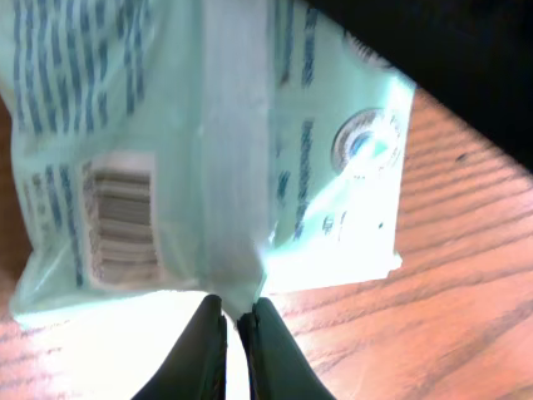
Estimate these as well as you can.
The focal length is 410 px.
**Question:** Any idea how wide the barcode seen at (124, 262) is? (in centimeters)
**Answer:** I'd estimate 1.3 cm.

